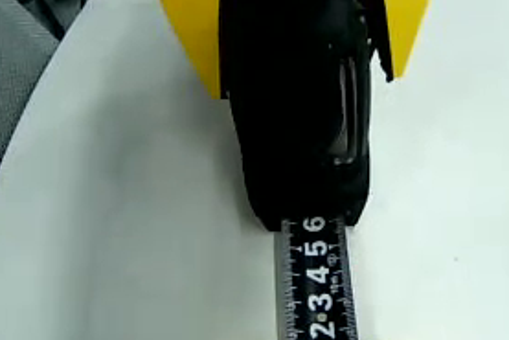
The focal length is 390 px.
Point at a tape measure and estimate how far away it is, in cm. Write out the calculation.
Pixel: (318, 322)
Endpoints: (282, 311), (351, 303)
Size in the image = √((351 − 282)² + (311 − 303)²) = 69 px
True size ≈ 2.3 cm
Distance = focal length × true size ÷ size in the image = 390 × 2.3 ÷ 69 = 13.0 cm
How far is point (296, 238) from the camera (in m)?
0.14
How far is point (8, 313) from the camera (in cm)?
13.0
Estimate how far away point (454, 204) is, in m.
0.15
